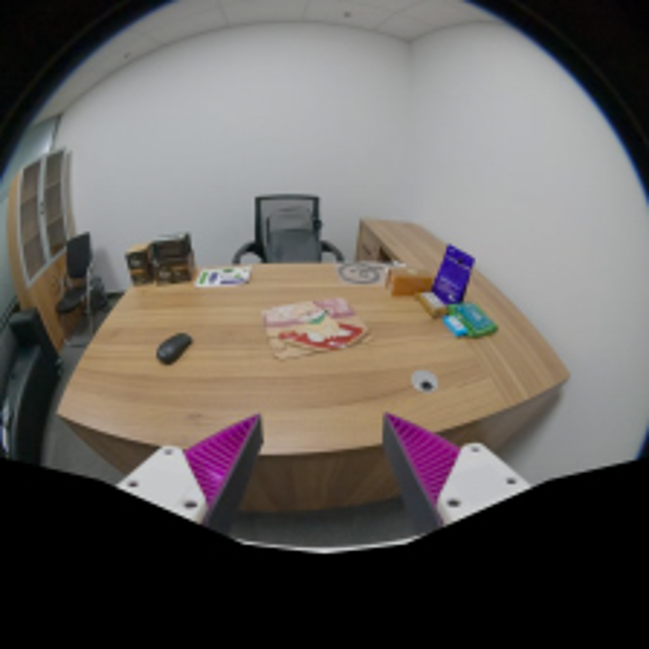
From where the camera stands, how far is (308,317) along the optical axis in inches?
27.54

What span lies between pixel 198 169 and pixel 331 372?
186.9 cm

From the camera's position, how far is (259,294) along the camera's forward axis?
77.8cm

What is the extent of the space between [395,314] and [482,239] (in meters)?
0.834

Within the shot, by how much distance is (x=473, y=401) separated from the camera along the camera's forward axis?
50.4 centimetres

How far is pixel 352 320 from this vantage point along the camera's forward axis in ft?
2.305

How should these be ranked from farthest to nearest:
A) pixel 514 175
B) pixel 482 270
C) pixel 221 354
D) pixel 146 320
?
1. pixel 482 270
2. pixel 514 175
3. pixel 146 320
4. pixel 221 354

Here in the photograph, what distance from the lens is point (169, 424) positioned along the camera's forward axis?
1.293 feet

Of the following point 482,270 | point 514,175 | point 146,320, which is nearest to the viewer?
point 146,320

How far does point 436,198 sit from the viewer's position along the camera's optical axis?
1463 mm

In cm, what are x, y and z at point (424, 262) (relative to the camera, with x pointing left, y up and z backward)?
(-47.4, 29.1, -112.1)

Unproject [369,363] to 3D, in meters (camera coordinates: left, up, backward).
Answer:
(-0.104, -0.095, -0.585)

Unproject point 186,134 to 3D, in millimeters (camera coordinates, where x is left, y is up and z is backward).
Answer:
(1059, 1446, -1284)

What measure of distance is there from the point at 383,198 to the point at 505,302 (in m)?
1.358

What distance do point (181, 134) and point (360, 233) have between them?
1641 millimetres

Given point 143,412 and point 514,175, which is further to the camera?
point 514,175

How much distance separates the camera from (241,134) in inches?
55.07

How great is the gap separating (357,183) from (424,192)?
521mm

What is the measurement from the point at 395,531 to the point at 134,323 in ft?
4.300

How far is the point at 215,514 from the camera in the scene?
65mm

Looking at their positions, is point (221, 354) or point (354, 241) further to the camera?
point (354, 241)

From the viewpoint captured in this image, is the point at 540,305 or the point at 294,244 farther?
the point at 294,244

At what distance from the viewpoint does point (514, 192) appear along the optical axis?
79.7 cm
